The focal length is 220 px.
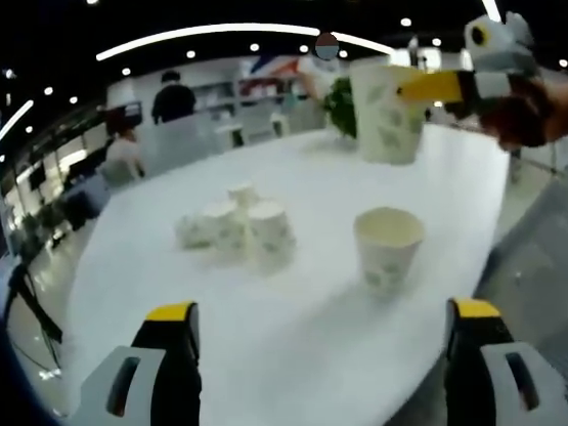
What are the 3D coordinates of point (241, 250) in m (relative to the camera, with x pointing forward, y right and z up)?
(0.313, -0.064, -0.054)

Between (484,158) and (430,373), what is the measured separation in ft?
3.15

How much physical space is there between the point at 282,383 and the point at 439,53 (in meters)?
6.32

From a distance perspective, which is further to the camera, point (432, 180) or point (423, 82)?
point (432, 180)

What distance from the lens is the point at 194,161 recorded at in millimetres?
1113

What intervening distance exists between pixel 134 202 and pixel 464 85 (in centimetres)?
92.6

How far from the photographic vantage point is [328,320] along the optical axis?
0.21 m

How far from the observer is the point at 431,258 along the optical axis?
0.25m

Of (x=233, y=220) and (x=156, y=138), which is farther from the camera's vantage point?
(x=156, y=138)

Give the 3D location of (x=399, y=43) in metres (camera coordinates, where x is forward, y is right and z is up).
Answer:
(3.920, 2.895, 4.615)

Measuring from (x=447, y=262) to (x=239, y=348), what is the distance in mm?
287

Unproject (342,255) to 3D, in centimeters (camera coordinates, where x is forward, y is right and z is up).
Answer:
(30.1, 8.3, -6.1)

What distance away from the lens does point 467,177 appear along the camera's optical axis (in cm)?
46.7

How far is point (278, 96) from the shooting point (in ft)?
17.00

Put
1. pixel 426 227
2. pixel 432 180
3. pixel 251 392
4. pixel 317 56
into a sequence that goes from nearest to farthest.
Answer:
pixel 251 392 < pixel 426 227 < pixel 432 180 < pixel 317 56

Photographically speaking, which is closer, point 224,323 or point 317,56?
point 224,323

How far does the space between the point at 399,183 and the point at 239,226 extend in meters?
0.40

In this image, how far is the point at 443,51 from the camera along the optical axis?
311.0cm

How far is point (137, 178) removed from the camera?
1.12 meters

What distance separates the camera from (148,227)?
18.87 inches

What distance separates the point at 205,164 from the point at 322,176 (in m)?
0.65

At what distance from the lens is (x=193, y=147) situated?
1.10 m

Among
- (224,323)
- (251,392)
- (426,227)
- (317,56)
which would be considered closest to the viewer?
(251,392)
